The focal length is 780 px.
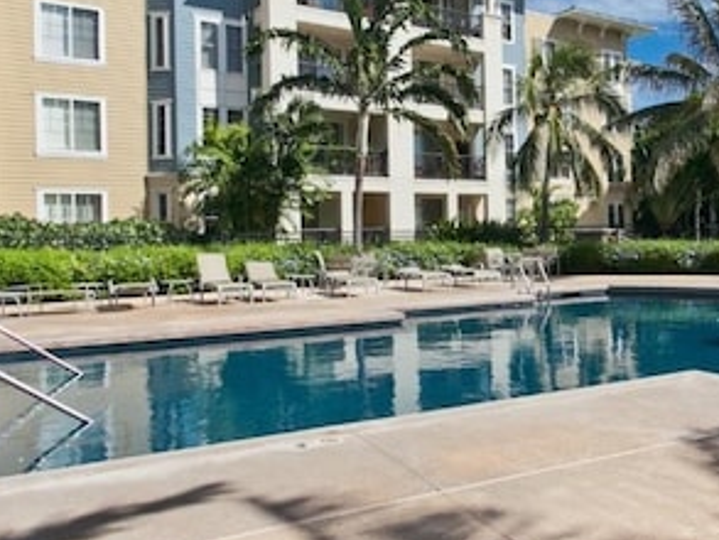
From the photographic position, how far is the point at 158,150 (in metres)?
26.0

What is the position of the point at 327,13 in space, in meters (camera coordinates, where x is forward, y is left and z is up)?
(26.30, 0.94, 8.63)

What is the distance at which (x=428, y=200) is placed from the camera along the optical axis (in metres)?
30.8

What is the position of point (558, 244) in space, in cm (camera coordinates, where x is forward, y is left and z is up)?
(2428, -645, 83)

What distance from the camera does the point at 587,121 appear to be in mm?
27349

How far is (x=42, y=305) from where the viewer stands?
16.8 meters

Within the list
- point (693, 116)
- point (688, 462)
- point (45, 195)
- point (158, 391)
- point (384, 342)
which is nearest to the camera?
point (688, 462)

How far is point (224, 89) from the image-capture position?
26504 mm

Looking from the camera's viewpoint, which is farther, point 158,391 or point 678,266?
point 678,266

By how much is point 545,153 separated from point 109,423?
18861mm

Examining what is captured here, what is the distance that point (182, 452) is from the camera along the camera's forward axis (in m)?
5.67

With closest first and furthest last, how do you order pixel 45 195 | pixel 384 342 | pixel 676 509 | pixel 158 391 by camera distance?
pixel 676 509 → pixel 158 391 → pixel 384 342 → pixel 45 195

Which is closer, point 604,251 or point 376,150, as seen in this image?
point 604,251

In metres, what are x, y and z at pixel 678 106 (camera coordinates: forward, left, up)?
(22.13, -9.71, 4.98)

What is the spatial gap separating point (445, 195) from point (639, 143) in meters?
7.63

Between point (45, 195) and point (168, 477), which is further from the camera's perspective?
point (45, 195)

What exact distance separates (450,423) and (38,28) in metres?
22.7

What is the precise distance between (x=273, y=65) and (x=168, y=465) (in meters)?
21.7

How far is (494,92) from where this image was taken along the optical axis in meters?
30.2

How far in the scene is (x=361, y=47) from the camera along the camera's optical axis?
2104 cm

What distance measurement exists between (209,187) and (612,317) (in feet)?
43.3

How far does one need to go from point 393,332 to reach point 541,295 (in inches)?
195

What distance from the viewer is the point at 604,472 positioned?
177 inches
